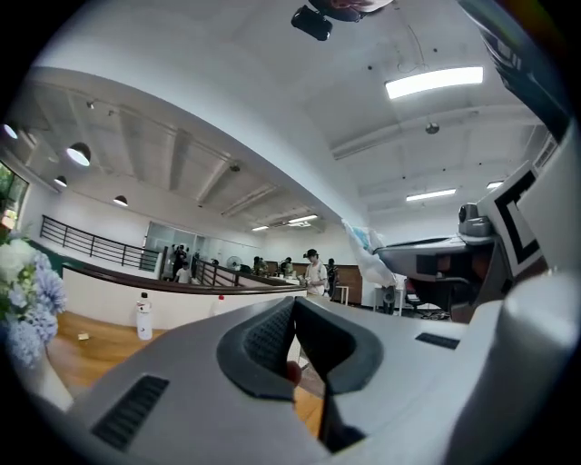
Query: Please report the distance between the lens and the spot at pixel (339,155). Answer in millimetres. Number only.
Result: 2375
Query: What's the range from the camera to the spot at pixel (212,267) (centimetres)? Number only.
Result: 349.3
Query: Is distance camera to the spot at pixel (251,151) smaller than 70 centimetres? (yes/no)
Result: no
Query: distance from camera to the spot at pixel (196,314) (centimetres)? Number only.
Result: 61.0
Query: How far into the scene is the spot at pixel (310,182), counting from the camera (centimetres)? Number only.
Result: 166.7
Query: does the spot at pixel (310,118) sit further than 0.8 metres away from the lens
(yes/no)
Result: yes
